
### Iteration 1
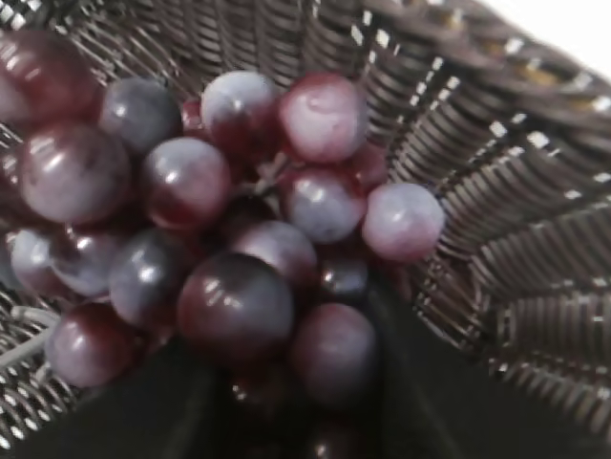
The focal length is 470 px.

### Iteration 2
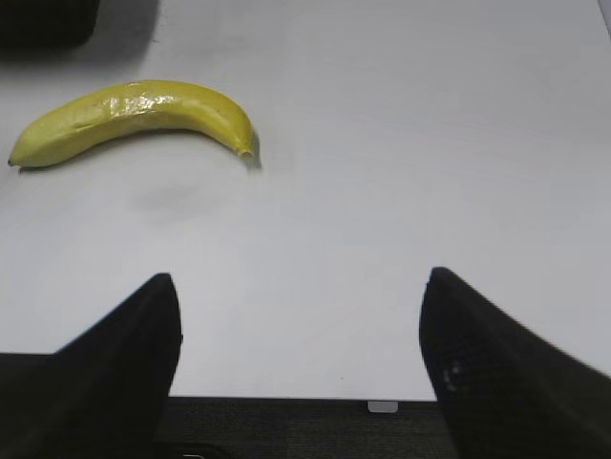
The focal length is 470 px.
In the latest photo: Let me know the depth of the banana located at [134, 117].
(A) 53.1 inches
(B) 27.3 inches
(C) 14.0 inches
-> (C)
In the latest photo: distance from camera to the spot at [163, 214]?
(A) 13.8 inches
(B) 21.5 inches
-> (A)
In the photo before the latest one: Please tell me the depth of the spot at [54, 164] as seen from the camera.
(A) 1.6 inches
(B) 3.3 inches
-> (B)
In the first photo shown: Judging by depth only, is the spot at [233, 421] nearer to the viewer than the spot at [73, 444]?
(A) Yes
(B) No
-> (B)
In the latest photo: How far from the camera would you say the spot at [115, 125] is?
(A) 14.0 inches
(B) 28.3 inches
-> (A)
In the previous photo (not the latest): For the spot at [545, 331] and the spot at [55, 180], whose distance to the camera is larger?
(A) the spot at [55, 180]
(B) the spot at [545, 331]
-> (B)
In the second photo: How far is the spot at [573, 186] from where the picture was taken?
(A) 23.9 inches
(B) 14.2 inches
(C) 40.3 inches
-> (B)
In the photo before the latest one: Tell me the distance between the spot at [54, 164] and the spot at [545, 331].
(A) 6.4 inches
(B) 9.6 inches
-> (A)
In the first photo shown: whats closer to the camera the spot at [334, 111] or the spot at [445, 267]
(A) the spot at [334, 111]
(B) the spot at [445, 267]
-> (A)
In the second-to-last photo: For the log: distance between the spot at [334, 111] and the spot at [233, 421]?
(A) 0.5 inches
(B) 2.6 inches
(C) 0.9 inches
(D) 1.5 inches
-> (B)
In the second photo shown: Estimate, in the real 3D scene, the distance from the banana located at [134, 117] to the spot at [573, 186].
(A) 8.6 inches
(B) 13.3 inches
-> (B)
